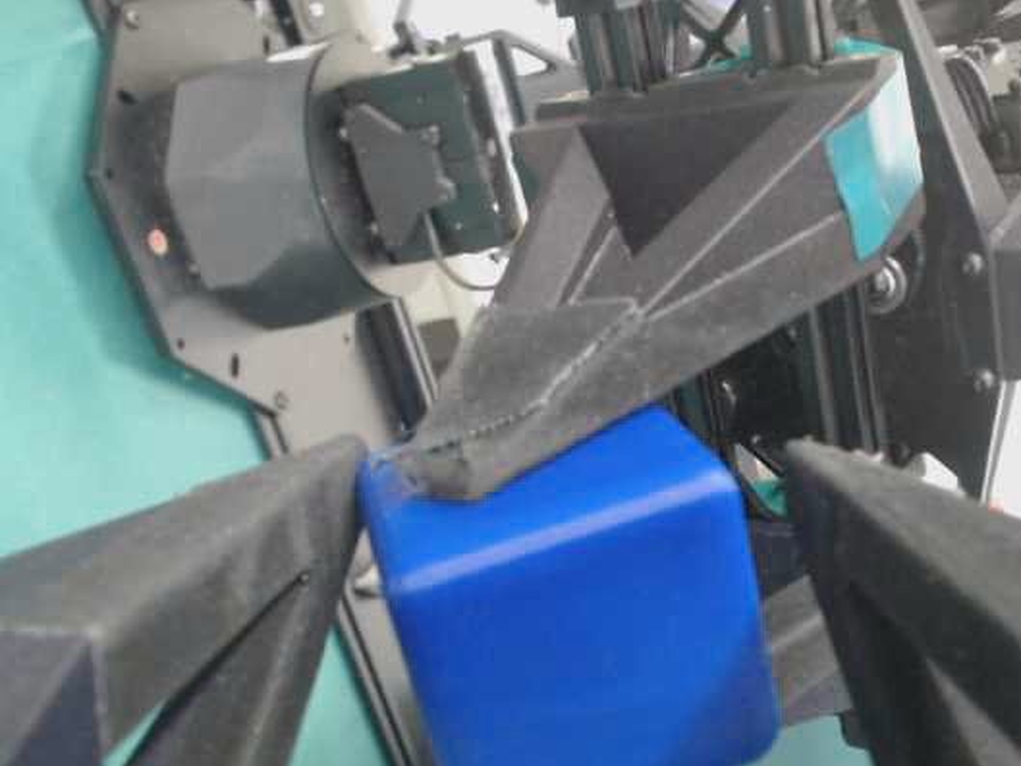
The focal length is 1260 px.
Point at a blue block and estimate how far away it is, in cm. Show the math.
Location: (576, 610)
Opposite edges: (405, 655), (755, 592)
Span in the image = √((755 − 405)² + (655 − 592)²) = 356 px
Physical span ≈ 3.9 cm
Distance = focal length × physical span / span in the image = 1260 × 3.9 / 356 = 13.8 cm
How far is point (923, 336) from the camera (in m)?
0.24
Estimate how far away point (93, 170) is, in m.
0.49
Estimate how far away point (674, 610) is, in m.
0.14
